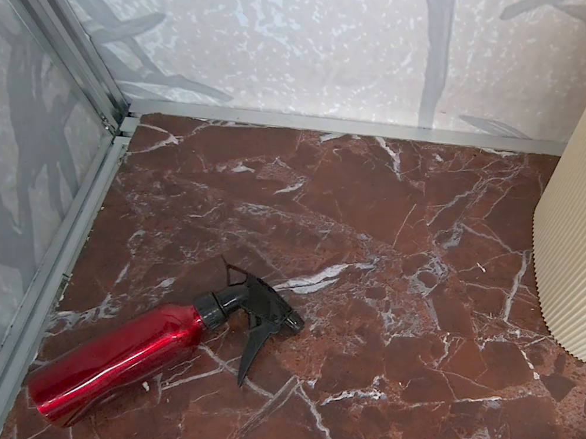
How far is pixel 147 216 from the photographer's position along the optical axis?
45.9 centimetres

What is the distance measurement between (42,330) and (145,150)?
0.20m

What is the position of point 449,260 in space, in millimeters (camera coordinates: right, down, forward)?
(161, 38, 382)

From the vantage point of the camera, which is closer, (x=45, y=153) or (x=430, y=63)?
(x=430, y=63)

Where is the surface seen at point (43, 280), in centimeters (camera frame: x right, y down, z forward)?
(-24.8, 6.4, 49.1)

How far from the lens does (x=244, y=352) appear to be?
1.161 feet

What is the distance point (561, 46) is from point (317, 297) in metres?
0.36

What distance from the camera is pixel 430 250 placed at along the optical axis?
1.281ft

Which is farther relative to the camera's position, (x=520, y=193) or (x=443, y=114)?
(x=443, y=114)

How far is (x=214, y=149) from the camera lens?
499 mm

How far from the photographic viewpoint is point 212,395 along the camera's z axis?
0.35 m

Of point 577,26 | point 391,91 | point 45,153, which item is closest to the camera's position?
point 577,26

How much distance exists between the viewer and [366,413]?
31.8cm

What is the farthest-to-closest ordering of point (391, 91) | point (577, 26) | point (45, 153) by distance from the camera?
point (45, 153) > point (391, 91) > point (577, 26)

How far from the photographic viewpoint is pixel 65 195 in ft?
1.77

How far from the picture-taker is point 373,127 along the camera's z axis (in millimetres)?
494

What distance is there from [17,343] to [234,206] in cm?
23.6

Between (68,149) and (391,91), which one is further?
(68,149)

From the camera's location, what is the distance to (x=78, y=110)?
555mm

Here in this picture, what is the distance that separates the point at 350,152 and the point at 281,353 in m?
0.23

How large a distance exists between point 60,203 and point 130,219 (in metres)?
0.12

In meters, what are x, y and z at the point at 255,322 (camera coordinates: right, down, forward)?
(-0.029, 0.085, 0.358)

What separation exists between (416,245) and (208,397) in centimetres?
23.4
